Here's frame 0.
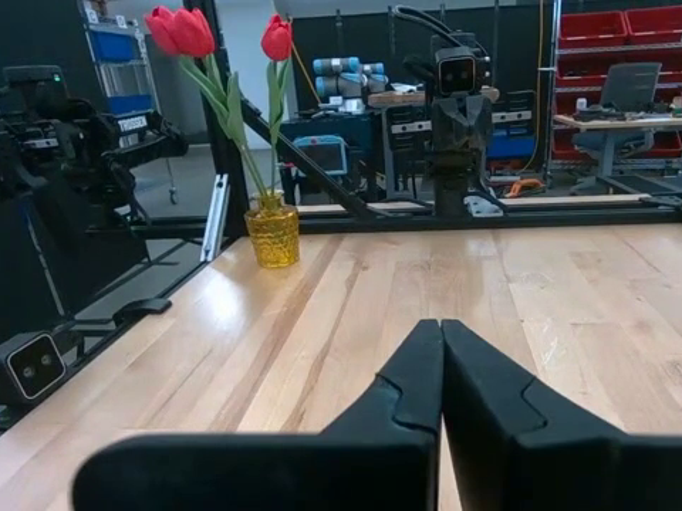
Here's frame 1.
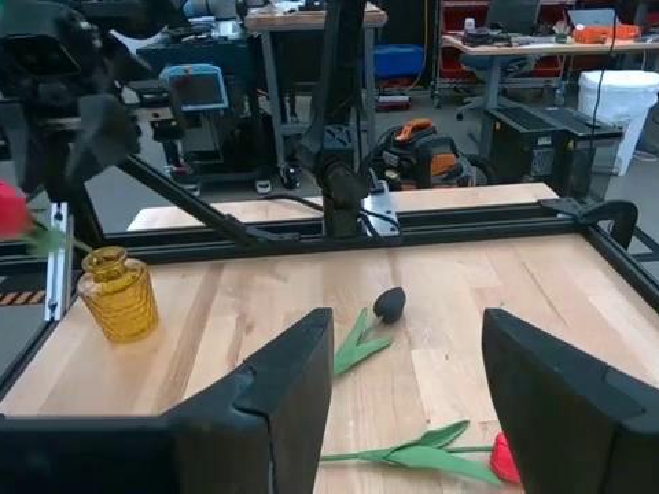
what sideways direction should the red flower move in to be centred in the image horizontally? left
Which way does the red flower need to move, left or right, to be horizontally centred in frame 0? right
